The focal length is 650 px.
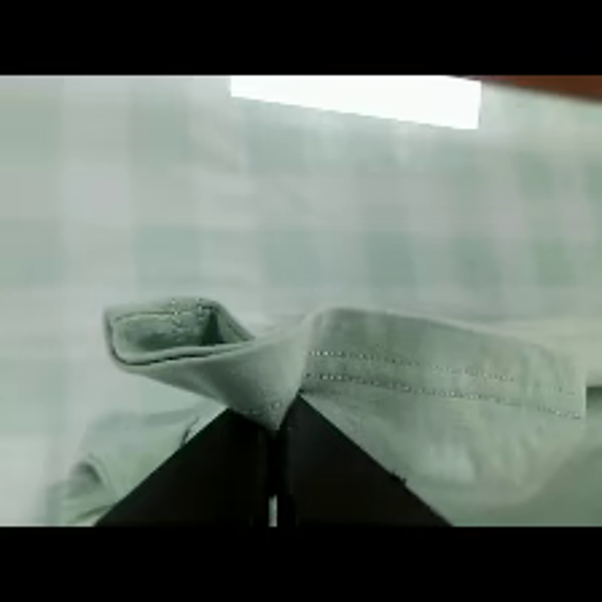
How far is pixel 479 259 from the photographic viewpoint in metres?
0.46

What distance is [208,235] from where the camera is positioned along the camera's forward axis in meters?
0.39

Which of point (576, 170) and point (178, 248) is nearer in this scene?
point (178, 248)

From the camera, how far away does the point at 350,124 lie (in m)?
0.45

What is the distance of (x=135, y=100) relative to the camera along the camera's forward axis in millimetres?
391

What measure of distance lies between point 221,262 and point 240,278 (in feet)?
0.05

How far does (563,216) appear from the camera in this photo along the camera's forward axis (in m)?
0.51

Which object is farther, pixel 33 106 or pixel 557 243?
pixel 557 243

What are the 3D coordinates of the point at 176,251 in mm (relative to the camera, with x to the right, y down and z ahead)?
(-61, -35, 376)

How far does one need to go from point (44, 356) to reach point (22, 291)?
3.6cm

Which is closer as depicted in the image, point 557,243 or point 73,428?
point 73,428

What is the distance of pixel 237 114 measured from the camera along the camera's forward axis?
0.42 meters

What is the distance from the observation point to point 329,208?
425 millimetres

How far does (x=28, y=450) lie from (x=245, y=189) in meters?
0.20

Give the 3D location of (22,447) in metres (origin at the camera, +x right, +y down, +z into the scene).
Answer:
(-0.128, 0.067, 0.319)

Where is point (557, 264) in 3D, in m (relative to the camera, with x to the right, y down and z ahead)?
(0.211, -0.036, 0.492)

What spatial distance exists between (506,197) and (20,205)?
0.34 metres

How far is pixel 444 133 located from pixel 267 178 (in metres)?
0.16

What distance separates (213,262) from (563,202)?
302mm

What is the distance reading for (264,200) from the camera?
0.41 m

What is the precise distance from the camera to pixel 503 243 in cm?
47.7
